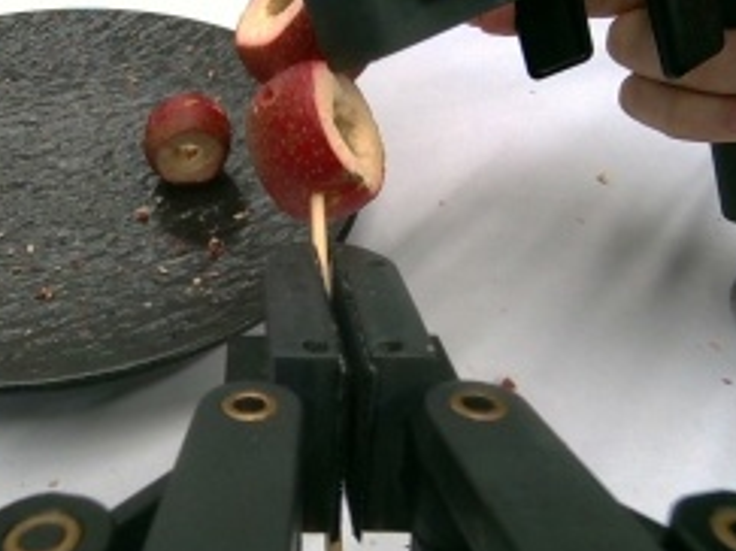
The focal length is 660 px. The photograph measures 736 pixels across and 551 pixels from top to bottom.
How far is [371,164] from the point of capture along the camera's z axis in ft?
0.371

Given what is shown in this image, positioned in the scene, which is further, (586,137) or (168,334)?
(586,137)

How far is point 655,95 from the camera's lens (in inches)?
7.33

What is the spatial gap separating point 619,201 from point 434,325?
109mm

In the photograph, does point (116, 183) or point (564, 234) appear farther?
point (564, 234)

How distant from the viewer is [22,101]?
0.246 metres

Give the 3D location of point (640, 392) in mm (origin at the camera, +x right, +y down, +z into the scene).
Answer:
(78, 34, 209)

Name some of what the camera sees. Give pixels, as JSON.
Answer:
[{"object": "thin wooden skewer", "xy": [319, 222]}]

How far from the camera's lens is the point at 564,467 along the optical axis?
0.214ft

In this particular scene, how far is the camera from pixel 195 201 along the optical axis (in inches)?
8.73

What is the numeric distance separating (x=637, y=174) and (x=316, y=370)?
0.815 ft

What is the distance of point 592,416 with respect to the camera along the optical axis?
199 mm

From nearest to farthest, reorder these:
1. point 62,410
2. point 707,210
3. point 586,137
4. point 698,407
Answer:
point 62,410
point 698,407
point 707,210
point 586,137

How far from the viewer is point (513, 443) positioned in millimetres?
68

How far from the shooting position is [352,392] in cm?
8.4

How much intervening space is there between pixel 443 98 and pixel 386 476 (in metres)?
0.261

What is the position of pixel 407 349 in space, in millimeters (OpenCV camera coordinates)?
(4, 9, 80)

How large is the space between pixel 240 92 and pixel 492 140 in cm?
11.0
